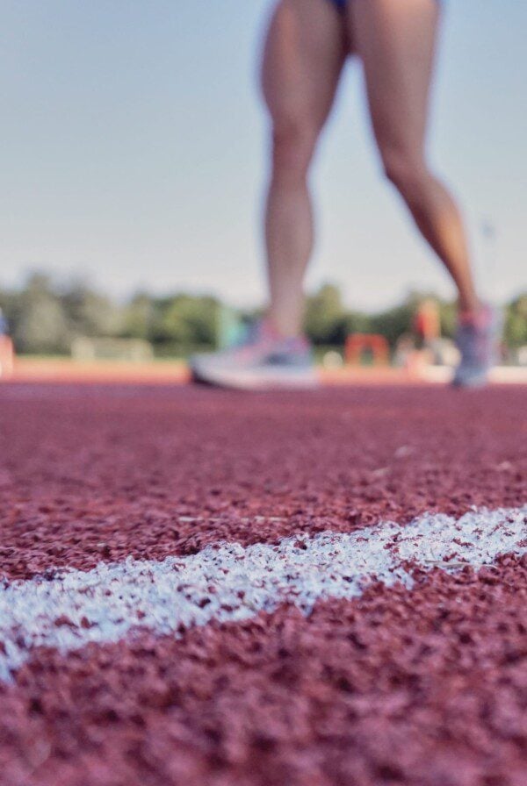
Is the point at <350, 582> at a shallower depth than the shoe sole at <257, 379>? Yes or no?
yes
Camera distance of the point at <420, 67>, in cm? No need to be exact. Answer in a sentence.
The point at <420, 67> sits 248 centimeters from the camera.
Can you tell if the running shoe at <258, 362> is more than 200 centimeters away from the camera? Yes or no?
yes
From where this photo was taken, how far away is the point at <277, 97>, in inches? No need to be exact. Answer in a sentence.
Looking through the camera, the point at <277, 97> is about 103 inches away.
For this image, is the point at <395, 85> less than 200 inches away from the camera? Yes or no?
yes
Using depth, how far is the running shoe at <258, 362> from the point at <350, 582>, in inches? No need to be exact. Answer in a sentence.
Measured point to point, the running shoe at <258, 362> and the point at <350, 582> are 58 inches apart.
